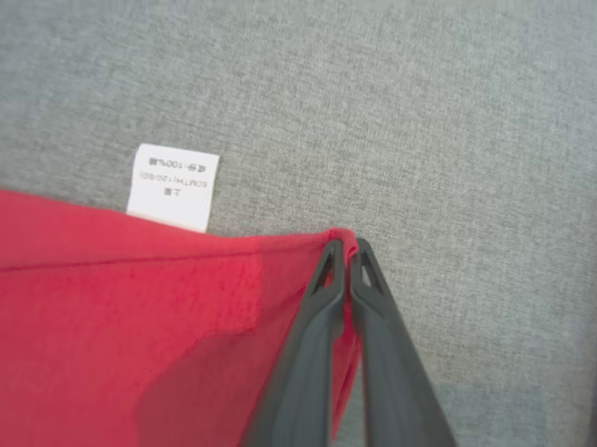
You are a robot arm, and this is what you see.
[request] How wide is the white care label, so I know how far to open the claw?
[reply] 2.6 centimeters.
